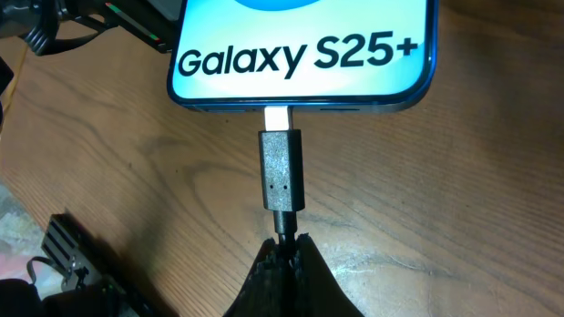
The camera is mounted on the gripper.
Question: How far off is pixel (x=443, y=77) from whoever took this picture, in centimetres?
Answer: About 23.5 centimetres.

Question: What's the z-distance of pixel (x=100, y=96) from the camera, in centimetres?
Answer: About 46.9 centimetres.

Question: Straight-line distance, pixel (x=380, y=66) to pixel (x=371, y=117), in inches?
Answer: About 7.6 inches.

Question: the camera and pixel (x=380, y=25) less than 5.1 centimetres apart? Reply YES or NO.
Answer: NO.

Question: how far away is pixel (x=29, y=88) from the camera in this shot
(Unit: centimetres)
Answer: About 60.0 centimetres.

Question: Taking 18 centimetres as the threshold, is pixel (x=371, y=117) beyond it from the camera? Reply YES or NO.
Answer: YES.

